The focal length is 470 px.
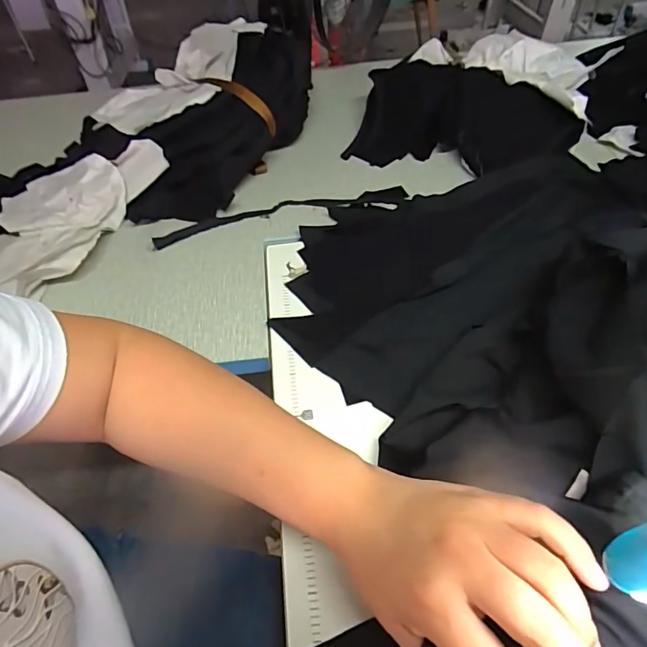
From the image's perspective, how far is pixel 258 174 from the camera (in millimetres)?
773

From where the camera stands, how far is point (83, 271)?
620mm

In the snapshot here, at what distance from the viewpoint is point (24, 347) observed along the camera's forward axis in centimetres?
28.0

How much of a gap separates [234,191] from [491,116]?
0.42 metres

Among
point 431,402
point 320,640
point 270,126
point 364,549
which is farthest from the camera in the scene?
point 270,126

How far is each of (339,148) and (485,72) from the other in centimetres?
26.3

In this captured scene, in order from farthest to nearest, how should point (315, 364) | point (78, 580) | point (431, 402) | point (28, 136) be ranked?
point (28, 136) > point (315, 364) > point (431, 402) > point (78, 580)

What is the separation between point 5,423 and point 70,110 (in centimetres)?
105.1

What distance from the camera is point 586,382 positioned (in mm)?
335

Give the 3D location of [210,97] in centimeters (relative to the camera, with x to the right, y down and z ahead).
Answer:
(-18.2, -36.2, 73.9)

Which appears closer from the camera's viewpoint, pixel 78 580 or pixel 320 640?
pixel 78 580

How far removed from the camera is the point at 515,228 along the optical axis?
54.1cm

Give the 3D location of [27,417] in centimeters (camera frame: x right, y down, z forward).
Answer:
(-18.5, 5.9, 28.8)

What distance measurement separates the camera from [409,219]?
604 millimetres

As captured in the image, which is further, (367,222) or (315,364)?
(367,222)

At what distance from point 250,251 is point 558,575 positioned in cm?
51.7

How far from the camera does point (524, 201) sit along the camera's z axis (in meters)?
0.57

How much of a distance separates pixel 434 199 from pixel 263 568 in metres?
0.46

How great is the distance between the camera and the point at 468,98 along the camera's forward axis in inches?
30.32

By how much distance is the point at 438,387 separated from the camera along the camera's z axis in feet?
1.44

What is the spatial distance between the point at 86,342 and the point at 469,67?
2.527 feet

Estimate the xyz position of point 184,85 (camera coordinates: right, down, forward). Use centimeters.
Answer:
(-24.3, -41.7, 80.4)

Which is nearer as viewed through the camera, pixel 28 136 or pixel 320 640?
pixel 320 640
